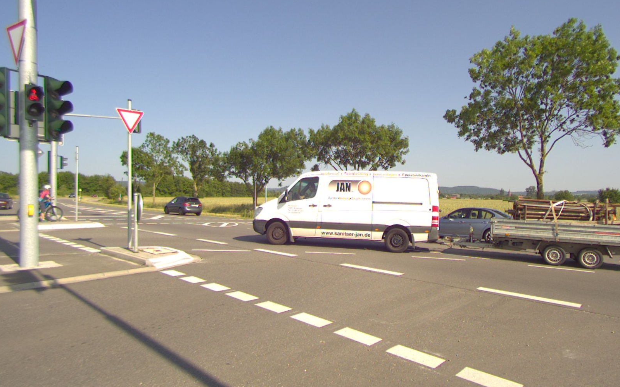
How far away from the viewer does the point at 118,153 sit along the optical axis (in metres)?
72.9

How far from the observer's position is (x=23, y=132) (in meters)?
6.98

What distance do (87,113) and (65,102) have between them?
49.7ft

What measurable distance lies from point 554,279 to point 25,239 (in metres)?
9.95

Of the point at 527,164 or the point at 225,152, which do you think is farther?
the point at 225,152

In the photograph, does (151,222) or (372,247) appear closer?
(372,247)

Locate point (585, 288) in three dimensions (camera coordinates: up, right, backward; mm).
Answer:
(-1621, 4893, -6603)

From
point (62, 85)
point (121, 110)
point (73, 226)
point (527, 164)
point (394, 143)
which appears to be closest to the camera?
point (62, 85)

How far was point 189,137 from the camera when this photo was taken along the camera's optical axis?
52426mm

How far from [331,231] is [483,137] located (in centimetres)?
2091

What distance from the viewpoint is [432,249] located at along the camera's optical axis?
1135cm

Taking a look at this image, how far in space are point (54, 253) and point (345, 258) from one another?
6.40 metres

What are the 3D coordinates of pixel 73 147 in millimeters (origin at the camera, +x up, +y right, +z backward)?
(1969, -10500, -17308)

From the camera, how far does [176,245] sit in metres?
10.2

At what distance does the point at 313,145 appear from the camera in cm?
3317

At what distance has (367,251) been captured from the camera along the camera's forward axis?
10516 mm

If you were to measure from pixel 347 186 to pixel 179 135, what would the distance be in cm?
4455

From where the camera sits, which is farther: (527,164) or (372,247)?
(527,164)

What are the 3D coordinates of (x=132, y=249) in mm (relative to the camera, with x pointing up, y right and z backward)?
(-1175, -3854, -8413)

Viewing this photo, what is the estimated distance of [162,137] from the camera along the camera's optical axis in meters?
65.3

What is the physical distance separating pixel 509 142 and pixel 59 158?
26.9 meters

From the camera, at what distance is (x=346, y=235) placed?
11.3 metres

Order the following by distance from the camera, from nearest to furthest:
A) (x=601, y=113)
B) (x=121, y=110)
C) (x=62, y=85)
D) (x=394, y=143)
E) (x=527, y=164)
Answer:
(x=62, y=85) < (x=121, y=110) < (x=601, y=113) < (x=527, y=164) < (x=394, y=143)
